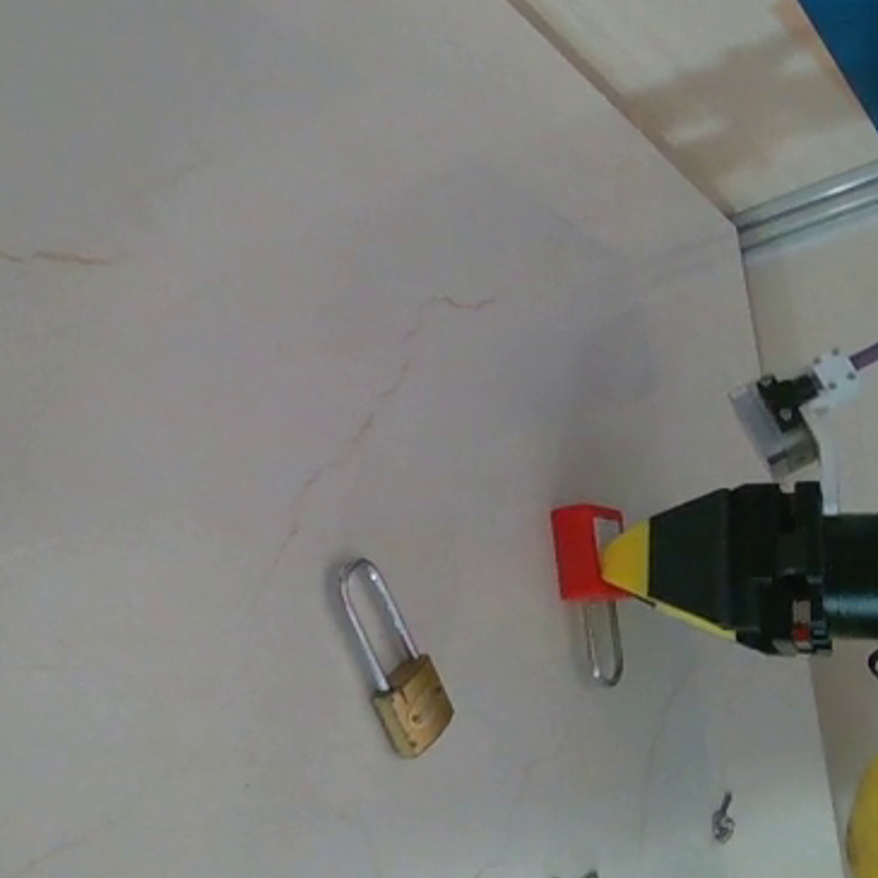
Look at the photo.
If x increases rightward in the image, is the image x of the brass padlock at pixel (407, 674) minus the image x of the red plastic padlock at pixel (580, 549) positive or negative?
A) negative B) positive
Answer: A
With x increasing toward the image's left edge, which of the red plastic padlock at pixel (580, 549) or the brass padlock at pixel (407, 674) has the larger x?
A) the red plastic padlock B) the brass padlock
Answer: B
